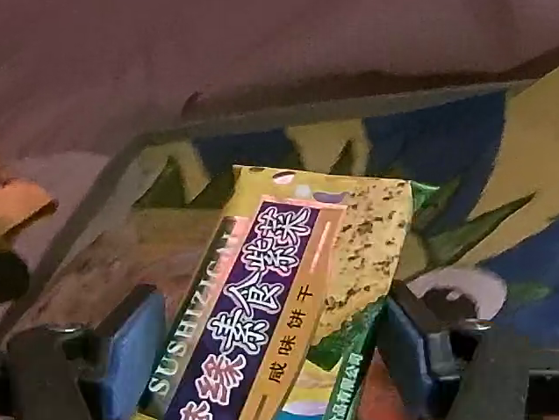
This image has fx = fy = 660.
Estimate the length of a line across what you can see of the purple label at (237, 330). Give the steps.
True span ~ 1.4 cm
Edges: (208, 318), (268, 344)
Span in pixels = sqrt((268 - 208)**2 + (344 - 318)**2) = 65 px
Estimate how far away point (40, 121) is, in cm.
62.9
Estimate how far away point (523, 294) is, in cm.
29.0
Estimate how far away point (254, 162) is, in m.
0.456
